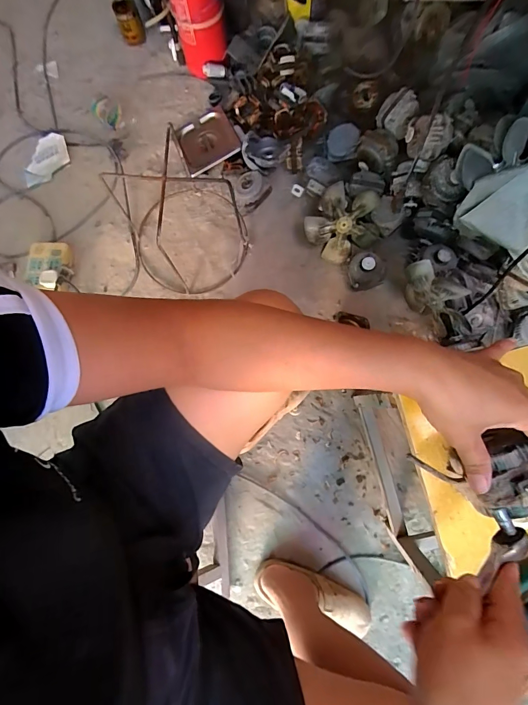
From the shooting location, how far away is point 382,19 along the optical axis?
0.945 metres

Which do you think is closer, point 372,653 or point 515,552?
point 515,552

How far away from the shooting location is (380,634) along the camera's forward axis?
751mm

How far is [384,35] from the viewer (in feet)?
3.192

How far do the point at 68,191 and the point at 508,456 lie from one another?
1.100 meters

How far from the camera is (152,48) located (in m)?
1.037

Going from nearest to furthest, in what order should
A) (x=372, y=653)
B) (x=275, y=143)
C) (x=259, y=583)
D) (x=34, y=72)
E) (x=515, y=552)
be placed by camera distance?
(x=515, y=552) → (x=372, y=653) → (x=259, y=583) → (x=275, y=143) → (x=34, y=72)

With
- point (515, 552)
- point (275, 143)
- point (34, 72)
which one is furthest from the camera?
point (34, 72)

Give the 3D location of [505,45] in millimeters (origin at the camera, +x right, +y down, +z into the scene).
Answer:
(539, -686, 800)

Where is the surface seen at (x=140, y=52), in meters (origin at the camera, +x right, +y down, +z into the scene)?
(-0.363, -0.882, 1.055)

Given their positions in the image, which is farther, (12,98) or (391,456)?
(12,98)

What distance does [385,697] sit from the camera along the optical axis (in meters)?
0.386

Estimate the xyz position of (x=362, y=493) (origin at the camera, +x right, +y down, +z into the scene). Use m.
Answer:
(0.219, 0.313, 0.799)

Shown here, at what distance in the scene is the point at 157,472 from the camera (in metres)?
0.371

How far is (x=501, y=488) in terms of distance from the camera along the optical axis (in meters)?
0.313

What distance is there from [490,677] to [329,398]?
2.080 feet

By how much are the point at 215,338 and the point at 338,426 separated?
0.598 m

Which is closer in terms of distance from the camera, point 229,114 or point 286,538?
point 286,538

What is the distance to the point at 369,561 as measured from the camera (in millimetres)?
779

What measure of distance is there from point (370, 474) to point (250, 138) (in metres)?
0.859

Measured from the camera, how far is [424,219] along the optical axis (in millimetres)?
790

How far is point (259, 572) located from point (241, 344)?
0.670 metres

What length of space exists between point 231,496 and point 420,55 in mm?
1206
